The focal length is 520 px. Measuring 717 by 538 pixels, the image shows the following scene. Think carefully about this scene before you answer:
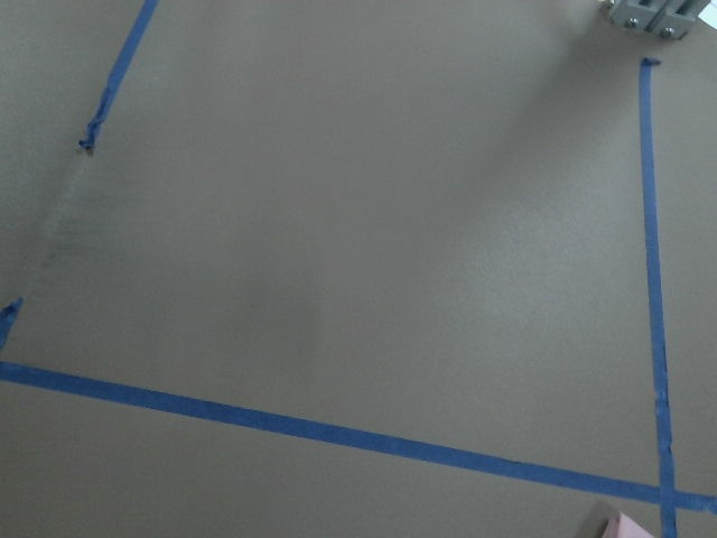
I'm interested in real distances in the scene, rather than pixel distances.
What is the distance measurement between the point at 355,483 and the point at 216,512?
0.075m

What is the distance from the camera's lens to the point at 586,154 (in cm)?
39.4

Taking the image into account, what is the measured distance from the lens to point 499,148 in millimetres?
386

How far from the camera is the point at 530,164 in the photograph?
0.384m

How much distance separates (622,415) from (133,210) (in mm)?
333

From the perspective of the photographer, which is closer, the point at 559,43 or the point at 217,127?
the point at 217,127

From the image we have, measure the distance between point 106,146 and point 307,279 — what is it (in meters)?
0.163

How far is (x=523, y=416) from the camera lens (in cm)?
31.4

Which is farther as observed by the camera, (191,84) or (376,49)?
(376,49)

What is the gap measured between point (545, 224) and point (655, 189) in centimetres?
9.9

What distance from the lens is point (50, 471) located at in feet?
0.898

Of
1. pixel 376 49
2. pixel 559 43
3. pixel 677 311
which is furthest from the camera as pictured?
pixel 559 43

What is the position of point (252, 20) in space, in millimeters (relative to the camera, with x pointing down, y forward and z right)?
(-194, 402, -82)

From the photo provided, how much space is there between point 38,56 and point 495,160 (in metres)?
0.335

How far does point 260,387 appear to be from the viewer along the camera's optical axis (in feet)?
0.993

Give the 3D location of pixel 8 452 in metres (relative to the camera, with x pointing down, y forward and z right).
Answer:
(0.095, 0.274, -0.186)

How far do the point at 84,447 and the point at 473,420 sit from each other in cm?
21.8

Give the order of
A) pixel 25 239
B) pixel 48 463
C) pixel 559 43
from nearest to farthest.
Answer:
1. pixel 48 463
2. pixel 25 239
3. pixel 559 43

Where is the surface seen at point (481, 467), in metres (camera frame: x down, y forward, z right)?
(0.113, 0.300, 0.070)

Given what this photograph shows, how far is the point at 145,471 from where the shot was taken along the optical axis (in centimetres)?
27.9

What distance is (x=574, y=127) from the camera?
0.402 metres

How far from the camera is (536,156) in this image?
0.388 m
